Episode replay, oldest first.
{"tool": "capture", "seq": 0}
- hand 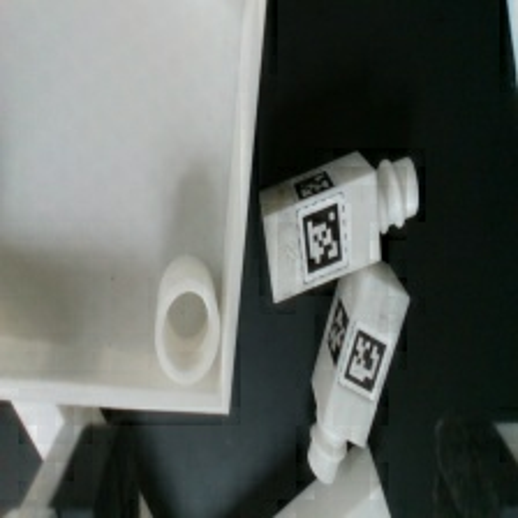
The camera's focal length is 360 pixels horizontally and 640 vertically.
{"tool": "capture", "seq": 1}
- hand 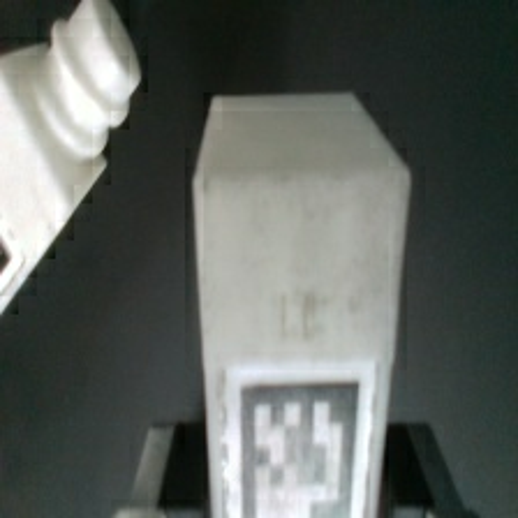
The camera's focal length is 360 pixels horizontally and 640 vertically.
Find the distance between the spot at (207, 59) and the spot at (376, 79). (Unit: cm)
About 6.3 cm apart.
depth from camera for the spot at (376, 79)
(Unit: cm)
Around 13.7 cm.
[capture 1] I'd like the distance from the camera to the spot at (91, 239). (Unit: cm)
Maybe 14.3 cm.
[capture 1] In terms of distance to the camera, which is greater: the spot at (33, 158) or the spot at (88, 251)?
I'd go with the spot at (88, 251).
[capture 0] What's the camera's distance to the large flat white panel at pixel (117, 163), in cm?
The camera is 19.6 cm from the large flat white panel at pixel (117, 163).
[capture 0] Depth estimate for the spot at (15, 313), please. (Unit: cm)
20.1 cm from the camera.
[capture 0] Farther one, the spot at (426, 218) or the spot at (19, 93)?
Farther: the spot at (426, 218)
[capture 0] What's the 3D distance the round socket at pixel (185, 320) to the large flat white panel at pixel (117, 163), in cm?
Approximately 6.1 cm.
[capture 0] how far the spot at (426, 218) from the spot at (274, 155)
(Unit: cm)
10.4 cm or so.
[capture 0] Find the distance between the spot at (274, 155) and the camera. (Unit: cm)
About 22.1 cm from the camera.
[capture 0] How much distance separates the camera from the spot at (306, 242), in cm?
Roughly 20.3 cm.
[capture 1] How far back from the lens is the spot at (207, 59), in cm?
Somewhere near 13.2 cm.
